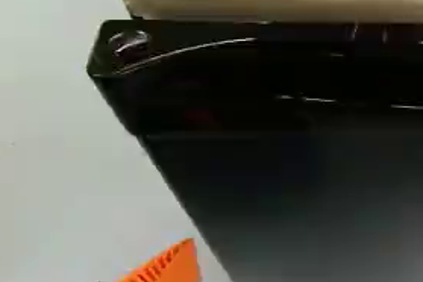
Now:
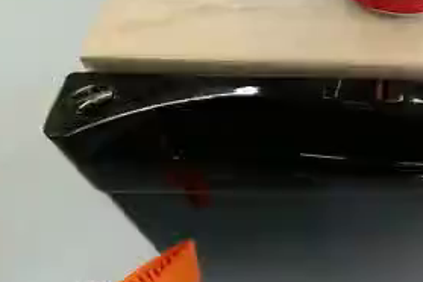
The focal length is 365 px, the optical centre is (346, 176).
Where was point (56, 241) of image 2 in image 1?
[67, 220]
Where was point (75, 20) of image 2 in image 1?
[75, 1]
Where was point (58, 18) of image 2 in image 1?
[58, 0]
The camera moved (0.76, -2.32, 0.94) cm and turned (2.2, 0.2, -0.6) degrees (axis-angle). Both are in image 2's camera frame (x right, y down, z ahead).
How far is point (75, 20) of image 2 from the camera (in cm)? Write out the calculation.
Same point in image 1: (75, 1)
Lens distortion: too large to triangulate
Depth ≈ 129.9 cm
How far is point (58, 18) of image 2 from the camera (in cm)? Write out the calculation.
Same point in image 1: (58, 0)
Lens distortion: too large to triangulate
Depth ≈ 129.2 cm
